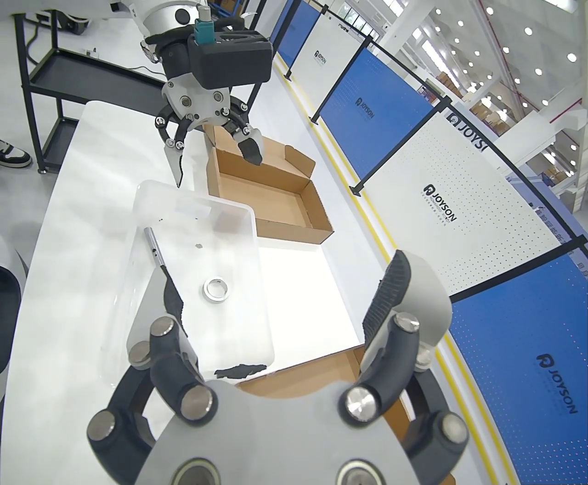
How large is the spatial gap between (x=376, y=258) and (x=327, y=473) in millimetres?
2123

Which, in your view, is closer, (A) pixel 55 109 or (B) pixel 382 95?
(A) pixel 55 109

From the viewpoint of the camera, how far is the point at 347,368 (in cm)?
45.9

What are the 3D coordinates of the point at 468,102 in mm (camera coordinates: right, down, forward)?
(3136, -2430, 3505)

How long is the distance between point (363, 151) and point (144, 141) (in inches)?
89.01

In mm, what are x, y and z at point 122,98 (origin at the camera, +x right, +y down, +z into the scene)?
(-643, -574, 829)

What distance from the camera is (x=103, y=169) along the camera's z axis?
428 mm

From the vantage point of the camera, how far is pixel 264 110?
91.09 inches

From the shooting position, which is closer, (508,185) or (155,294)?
(155,294)

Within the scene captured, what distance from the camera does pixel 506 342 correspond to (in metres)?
1.357

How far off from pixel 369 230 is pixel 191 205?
2018mm

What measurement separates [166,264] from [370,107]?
8.544 feet

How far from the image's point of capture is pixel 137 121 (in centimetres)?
54.9

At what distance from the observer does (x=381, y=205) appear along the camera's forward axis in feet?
7.070

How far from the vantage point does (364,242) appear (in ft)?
6.690

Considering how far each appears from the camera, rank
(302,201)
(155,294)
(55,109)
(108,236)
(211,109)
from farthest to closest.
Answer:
(55,109)
(302,201)
(108,236)
(211,109)
(155,294)

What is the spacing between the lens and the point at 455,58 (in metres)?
3.657
